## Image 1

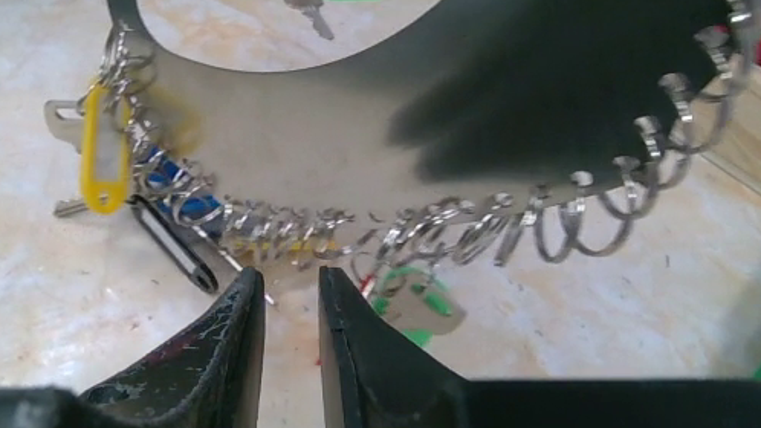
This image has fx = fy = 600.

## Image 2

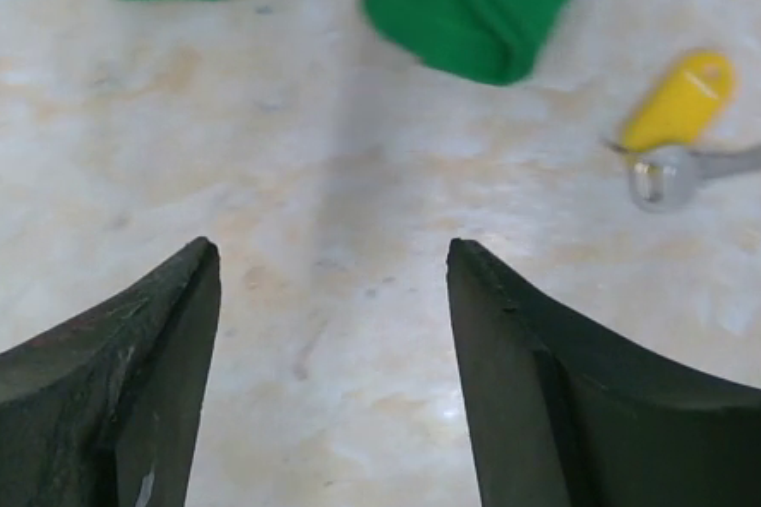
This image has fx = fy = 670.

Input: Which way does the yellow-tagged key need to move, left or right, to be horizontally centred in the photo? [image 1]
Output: right
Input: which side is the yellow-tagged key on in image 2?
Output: right
